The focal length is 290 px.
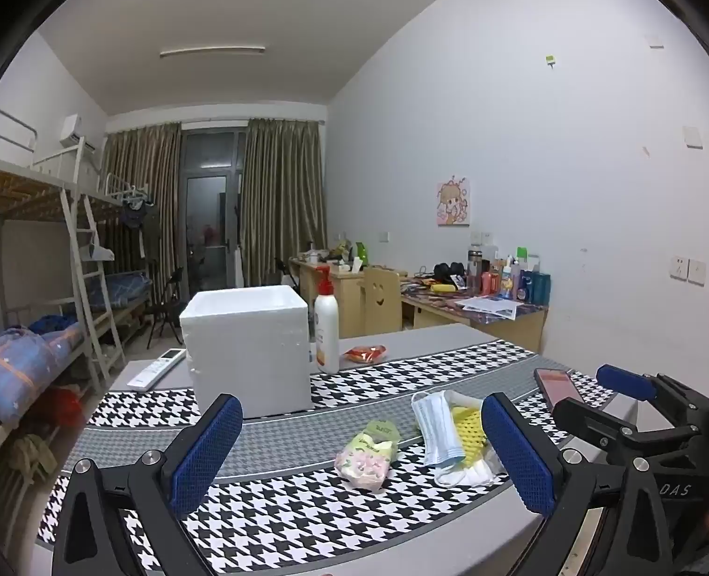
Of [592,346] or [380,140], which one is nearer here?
[592,346]

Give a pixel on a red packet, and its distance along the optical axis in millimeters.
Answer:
[365,353], 569 millimeters

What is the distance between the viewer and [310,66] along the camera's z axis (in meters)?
2.679

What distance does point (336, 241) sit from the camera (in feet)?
12.195

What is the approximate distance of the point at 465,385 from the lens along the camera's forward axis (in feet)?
1.531

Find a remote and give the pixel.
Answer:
[156,369]

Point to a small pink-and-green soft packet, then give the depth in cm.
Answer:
(369, 455), 26.7 cm

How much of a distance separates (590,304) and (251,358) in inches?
50.88

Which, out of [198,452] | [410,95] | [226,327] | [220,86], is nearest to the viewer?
[198,452]

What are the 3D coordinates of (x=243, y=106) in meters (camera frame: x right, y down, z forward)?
(-1.584, -2.622, 3.307)

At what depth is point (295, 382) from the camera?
384mm

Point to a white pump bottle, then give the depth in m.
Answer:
(327, 327), 0.506 m

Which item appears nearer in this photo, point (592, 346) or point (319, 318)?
point (319, 318)

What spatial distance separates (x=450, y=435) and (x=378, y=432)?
0.274 feet

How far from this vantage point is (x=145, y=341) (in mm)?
2497

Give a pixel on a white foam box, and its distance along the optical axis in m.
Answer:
(249, 348), 0.352 m

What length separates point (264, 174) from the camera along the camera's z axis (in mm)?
3607

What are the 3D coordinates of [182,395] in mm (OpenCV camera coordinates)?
(-297, 178, 406)

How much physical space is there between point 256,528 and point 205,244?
158.69 inches

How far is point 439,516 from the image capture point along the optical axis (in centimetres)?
20.2

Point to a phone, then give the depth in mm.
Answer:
[558, 388], 397 mm

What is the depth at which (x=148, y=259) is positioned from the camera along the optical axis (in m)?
2.859

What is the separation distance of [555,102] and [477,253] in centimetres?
93.7
